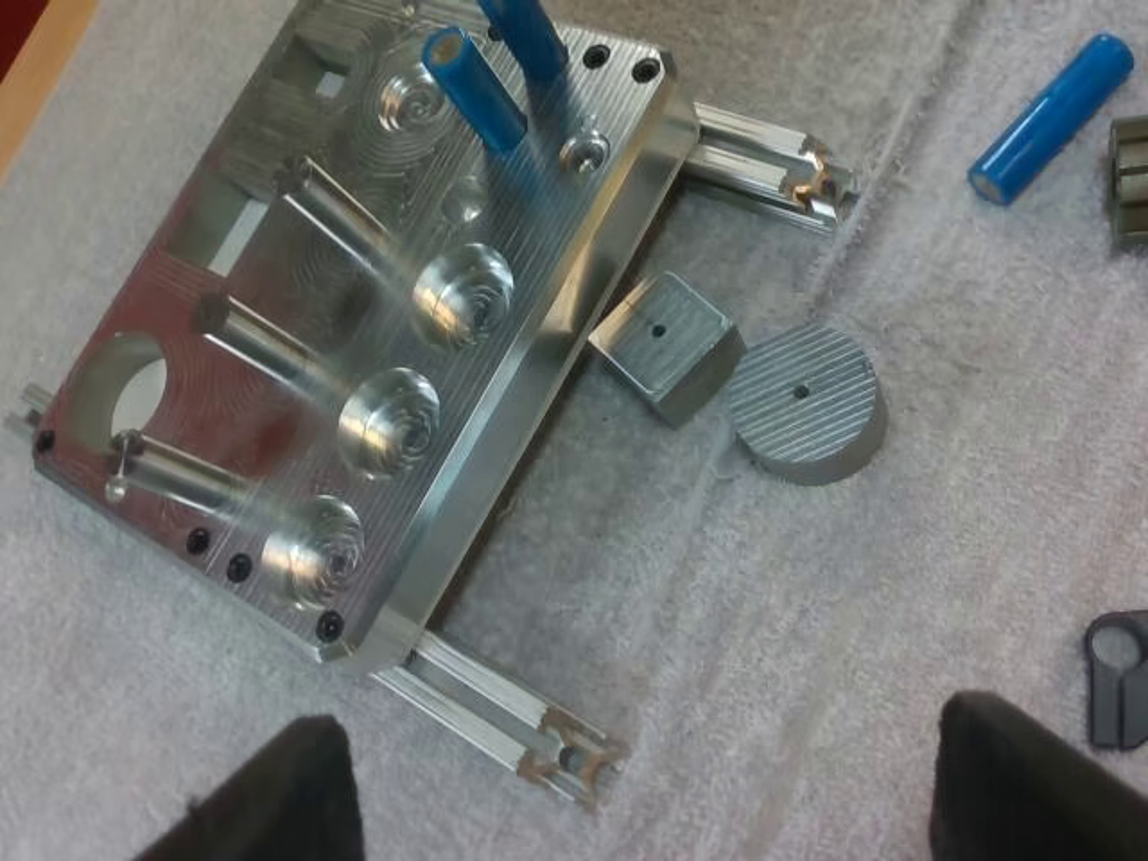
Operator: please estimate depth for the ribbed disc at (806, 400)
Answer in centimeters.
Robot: 36.3
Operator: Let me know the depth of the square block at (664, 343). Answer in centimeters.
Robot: 38.8
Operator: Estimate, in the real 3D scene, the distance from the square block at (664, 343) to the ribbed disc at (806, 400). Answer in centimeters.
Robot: 5.6
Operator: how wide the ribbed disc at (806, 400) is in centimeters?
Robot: 4.9
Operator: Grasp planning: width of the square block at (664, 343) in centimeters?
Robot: 4.8
